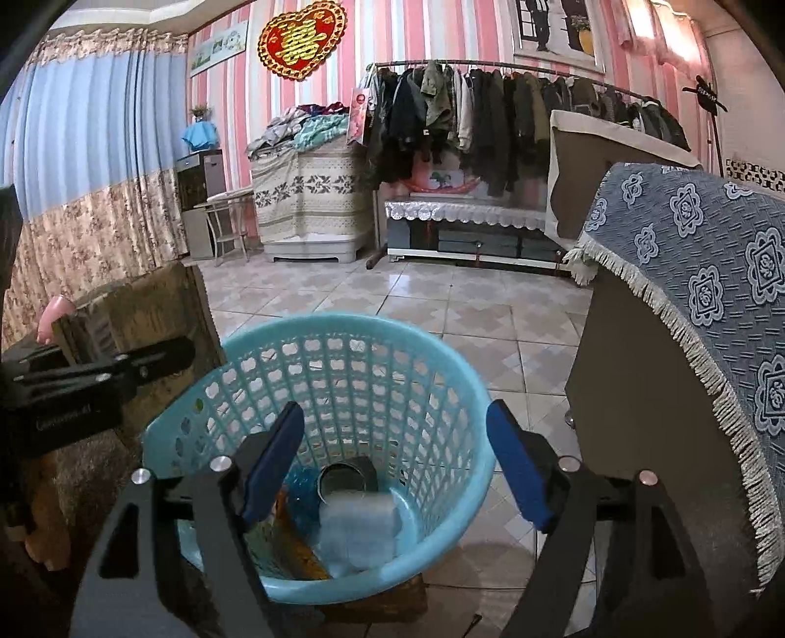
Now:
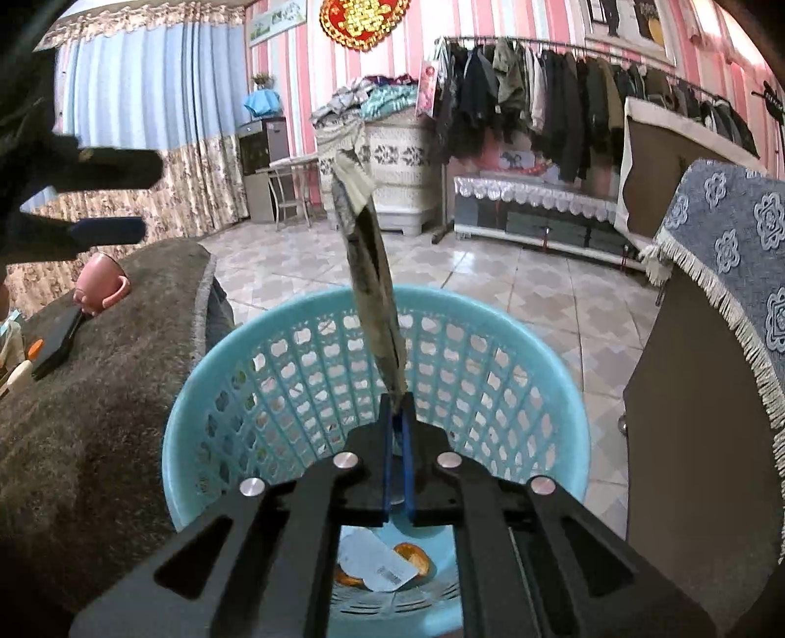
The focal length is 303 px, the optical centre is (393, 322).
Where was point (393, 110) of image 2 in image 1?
[324, 139]
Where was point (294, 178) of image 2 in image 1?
[230, 212]
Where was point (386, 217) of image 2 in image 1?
[321, 246]
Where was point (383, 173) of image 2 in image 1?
[316, 203]
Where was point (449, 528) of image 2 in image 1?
[406, 529]
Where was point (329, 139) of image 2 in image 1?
[263, 171]
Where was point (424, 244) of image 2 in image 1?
[359, 270]
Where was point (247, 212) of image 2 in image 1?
[186, 249]
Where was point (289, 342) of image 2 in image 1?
[237, 371]
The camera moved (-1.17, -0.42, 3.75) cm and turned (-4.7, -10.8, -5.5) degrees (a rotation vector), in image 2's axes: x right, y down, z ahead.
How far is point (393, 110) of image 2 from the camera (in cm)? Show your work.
Same point in image 1: (324, 139)
Lens distortion: too large to triangulate
Depth ≈ 143.0 cm
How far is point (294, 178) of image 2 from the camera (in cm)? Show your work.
Same point in image 1: (230, 212)
Lens distortion: too large to triangulate
Depth ≈ 232.2 cm
